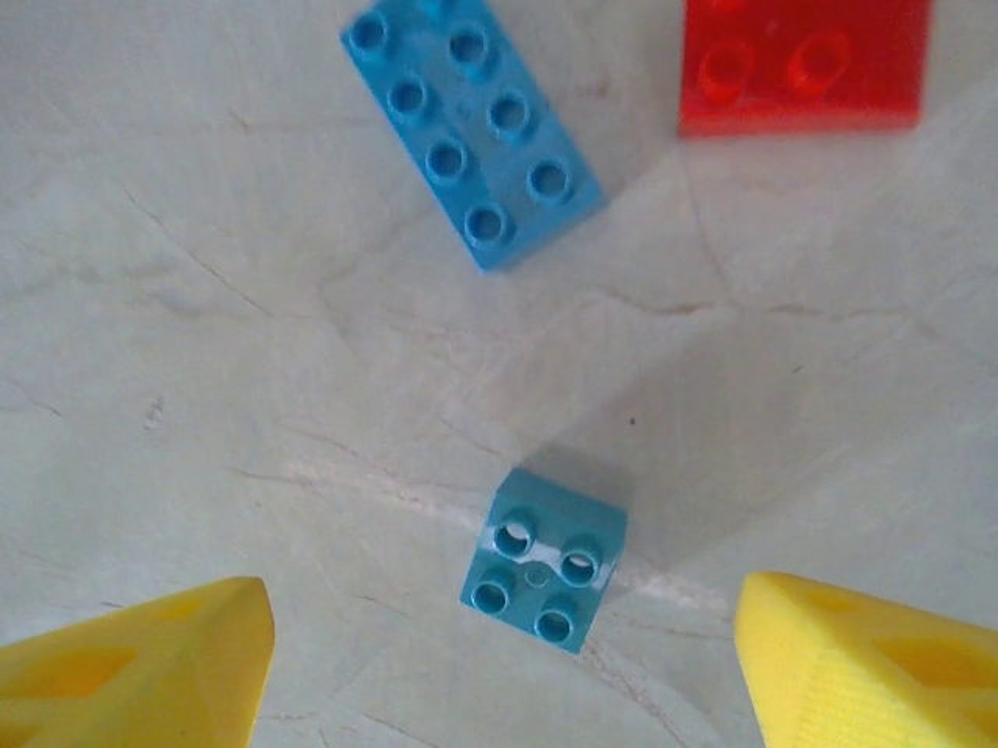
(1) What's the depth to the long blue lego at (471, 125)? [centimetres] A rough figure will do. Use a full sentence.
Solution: The long blue lego at (471, 125) appears at a camera distance of 13 centimetres.
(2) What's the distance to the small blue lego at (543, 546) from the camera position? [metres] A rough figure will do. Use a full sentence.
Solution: In this image, the depth of the small blue lego at (543, 546) is roughly 0.14 metres.
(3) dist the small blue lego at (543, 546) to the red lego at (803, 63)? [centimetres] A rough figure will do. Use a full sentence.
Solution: The estimated distance from the red lego at (803, 63) to the small blue lego at (543, 546) is 11 centimetres.
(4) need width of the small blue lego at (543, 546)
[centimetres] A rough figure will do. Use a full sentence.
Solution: The breadth of the small blue lego at (543, 546) is about 3 centimetres.
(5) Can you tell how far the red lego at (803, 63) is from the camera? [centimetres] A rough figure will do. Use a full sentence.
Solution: The range from the camera to the red lego at (803, 63) is 11 centimetres.
